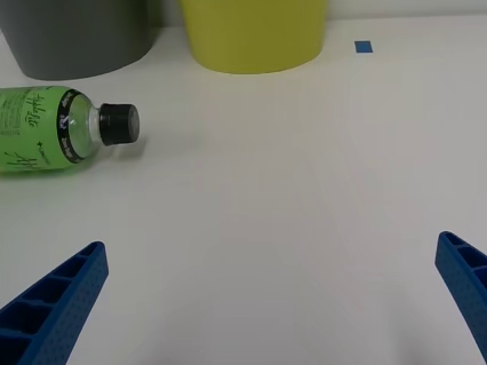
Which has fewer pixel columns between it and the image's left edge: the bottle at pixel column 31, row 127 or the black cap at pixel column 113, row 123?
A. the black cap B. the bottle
B
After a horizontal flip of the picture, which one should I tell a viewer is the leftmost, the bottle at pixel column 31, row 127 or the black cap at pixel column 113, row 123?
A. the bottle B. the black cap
B
